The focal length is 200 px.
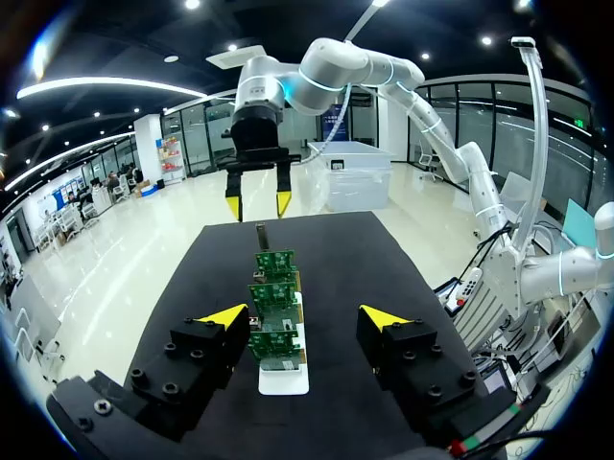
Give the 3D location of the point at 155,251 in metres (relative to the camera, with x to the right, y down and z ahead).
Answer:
(-1.941, 0.233, 2.019)

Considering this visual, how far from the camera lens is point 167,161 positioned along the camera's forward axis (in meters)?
4.555

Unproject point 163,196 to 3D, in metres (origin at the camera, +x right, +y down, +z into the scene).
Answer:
(-3.590, -0.897, 3.995)

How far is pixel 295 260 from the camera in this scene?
554mm

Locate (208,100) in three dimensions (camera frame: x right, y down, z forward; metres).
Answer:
(-2.903, -3.856, 4.378)

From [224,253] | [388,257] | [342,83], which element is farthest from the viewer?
[224,253]

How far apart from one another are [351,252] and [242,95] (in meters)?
0.482

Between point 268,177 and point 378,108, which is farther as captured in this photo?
point 378,108

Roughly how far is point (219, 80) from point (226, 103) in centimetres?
90.4

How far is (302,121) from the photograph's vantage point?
471.6cm

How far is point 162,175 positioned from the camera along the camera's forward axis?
465.9 centimetres

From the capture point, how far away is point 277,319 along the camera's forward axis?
0.981ft

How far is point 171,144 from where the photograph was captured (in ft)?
14.523

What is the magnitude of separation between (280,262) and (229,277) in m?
0.234

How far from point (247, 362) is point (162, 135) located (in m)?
7.012

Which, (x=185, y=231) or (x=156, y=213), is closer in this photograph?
(x=185, y=231)

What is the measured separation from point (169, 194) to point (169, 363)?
5430mm

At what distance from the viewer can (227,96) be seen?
443.8cm

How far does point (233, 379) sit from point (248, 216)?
8.278ft

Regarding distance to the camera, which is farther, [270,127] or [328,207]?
[328,207]

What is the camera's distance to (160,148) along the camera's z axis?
4.375 metres

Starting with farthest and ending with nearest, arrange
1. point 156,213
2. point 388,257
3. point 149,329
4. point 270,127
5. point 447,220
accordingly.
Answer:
point 156,213
point 447,220
point 388,257
point 149,329
point 270,127

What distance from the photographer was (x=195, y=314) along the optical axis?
0.379 meters
